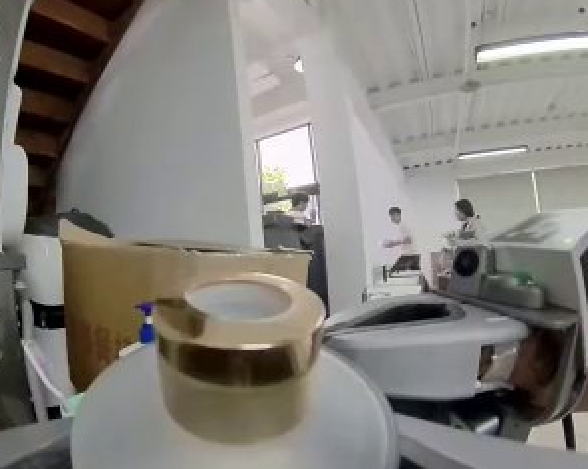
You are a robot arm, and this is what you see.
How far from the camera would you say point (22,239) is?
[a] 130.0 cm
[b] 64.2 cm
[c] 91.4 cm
c
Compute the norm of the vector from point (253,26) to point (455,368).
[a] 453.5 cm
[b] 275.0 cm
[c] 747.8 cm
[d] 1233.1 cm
b
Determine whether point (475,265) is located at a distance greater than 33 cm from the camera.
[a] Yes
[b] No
b
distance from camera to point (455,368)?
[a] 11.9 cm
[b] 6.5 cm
a
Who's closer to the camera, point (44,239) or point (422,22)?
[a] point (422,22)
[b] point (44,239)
b
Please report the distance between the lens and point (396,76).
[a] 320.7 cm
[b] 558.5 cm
a
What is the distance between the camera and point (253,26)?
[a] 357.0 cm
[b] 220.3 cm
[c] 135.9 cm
b
